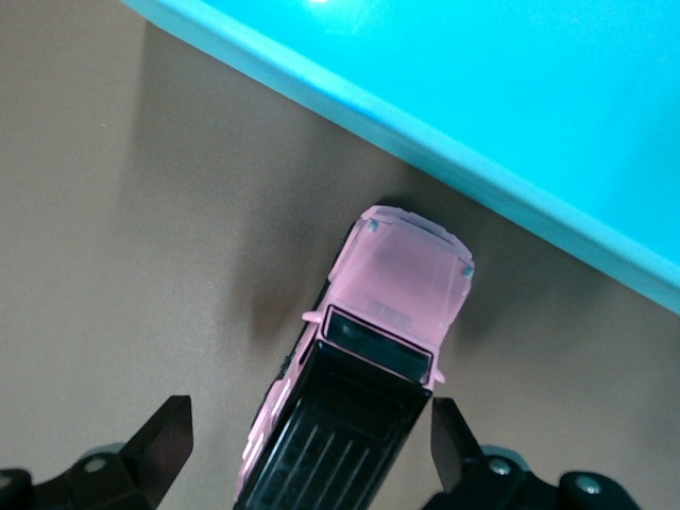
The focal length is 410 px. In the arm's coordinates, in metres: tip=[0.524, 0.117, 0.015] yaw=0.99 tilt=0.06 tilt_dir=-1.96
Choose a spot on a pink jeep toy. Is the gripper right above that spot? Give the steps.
Pink jeep toy: at (345, 401)
Going straight down, the gripper lands at: (315, 406)
Gap right in the picture ≈ 0.014 m
Gap up in the picture ≈ 0.017 m
Picture right, in the arm's axes = (cos(yaw), sin(yaw)) = (cos(0.99), sin(0.99)) = (0.549, 0.836)
Picture up, in the arm's axes = (-sin(yaw), cos(yaw)) = (-0.836, 0.549)
Move = gap right × picture right + gap up × picture up = 0.014 × (0.549, 0.836) + 0.017 × (-0.836, 0.549) = (-0.007, 0.021) m
Goal = tip + move = (0.524, 0.117) + (-0.007, 0.021) = (0.517, 0.138) m
Distance to move = √((-0.007)² + 0.021²) = 0.022 m
Lined up (within 0.02 m)? 0.022 ≥ 0.02, so no
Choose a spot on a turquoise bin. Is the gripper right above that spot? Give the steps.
Turquoise bin: at (539, 106)
Going straight down, the gripper lands at: (315, 406)
Gap right in the picture ≈ 0.089 m
Gap up in the picture ≈ 0.117 m
Picture right, in the arm's axes = (cos(yaw), sin(yaw)) = (cos(0.99), sin(0.99)) = (0.549, 0.836)
Picture up, in the arm's axes = (-sin(yaw), cos(yaw)) = (-0.836, 0.549)
Move = gap right × picture right + gap up × picture up = 0.089 × (0.549, 0.836) + 0.117 × (-0.836, 0.549) = (-0.049, 0.139) m
Goal = tip + move = (0.524, 0.117) + (-0.049, 0.139) = (0.475, 0.256) m
Distance to move = √((-0.049)² + 0.139²) = 0.147 m
Lined up (within 0.02 m)? 0.147 ≥ 0.02, so no
